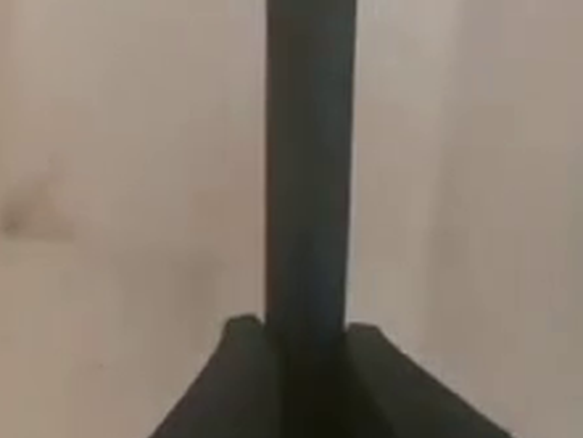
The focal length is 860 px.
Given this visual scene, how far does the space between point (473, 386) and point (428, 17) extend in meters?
0.082

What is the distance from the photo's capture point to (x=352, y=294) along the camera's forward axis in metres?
0.188

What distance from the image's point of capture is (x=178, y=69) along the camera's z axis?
175 mm

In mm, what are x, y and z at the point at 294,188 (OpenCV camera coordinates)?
(0, -3, 87)

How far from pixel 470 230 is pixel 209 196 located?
0.057 metres

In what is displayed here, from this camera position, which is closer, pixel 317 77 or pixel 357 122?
pixel 317 77

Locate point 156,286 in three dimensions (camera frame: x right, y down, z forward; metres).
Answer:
(-0.029, 0.014, 0.183)

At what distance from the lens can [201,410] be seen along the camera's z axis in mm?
79

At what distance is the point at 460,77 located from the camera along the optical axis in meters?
0.183

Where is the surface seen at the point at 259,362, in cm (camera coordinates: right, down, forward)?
(-0.3, 1.5, 9.0)

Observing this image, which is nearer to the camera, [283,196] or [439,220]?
[283,196]

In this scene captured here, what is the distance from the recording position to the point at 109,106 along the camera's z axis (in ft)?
0.574

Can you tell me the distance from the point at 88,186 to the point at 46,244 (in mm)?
15

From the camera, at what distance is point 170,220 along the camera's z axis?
180mm

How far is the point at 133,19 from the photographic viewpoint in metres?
0.173

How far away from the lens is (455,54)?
0.596ft

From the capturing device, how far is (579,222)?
0.627 ft

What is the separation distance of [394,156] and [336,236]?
0.097m

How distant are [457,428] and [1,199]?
127 mm

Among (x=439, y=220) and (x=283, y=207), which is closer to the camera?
(x=283, y=207)

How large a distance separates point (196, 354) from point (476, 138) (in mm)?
76
